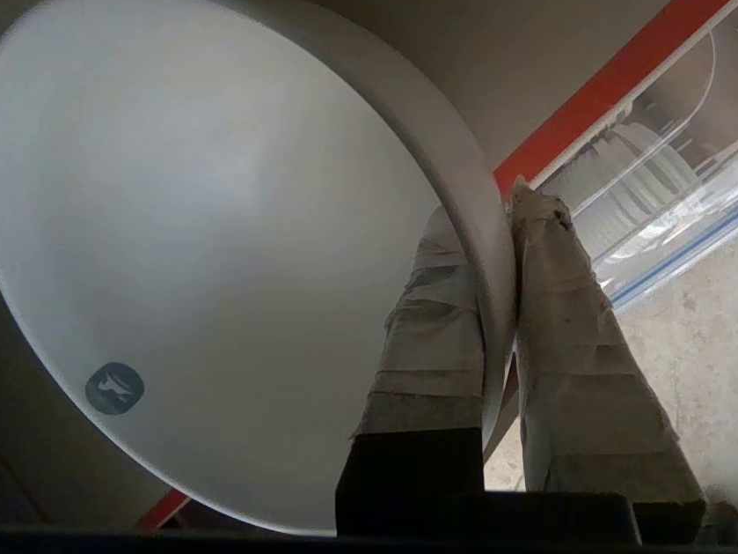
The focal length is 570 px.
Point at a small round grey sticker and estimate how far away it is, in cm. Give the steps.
Position in the image: (114, 385)
Opposite edges: (96, 371), (131, 406)
Size in the image = sqrt((131 - 96)^2 + (406 - 371)^2) = 49 px
Real size ≈ 1.3 cm
Depth = focal length * real size / size in the image = 570 * 1.3 / 49 = 15.1 cm
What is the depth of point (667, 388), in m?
0.66
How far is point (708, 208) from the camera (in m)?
0.32
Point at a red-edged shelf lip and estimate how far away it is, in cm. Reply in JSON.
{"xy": [642, 50], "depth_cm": 13.5}
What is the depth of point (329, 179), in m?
0.16
